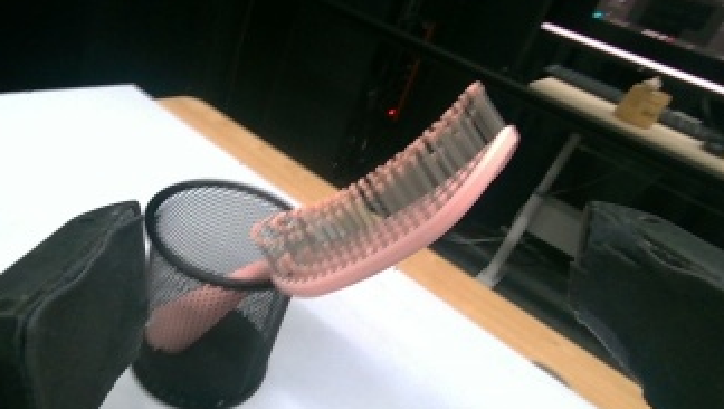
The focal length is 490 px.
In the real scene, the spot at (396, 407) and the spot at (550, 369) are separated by 18.4 centimetres, point to point.
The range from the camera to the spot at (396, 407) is 31.6 centimetres.
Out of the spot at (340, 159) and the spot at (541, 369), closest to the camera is the spot at (541, 369).
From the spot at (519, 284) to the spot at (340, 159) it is 82.0 centimetres.
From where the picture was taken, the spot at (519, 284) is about 189.1 centimetres away.
